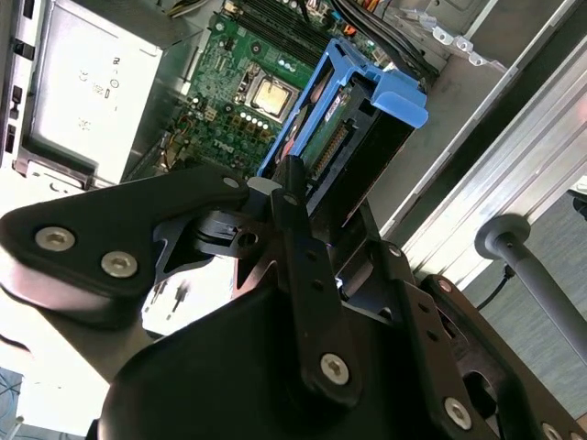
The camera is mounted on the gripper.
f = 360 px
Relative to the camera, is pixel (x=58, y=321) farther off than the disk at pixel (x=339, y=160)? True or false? False.
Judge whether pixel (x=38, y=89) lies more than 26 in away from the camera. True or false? False.
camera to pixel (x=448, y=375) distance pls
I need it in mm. Roughly 77 mm.
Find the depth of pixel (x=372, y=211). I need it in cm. Roughly 41 cm.
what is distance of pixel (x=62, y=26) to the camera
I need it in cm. Roughly 26 cm.
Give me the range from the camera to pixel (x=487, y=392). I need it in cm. Roughly 10 cm.
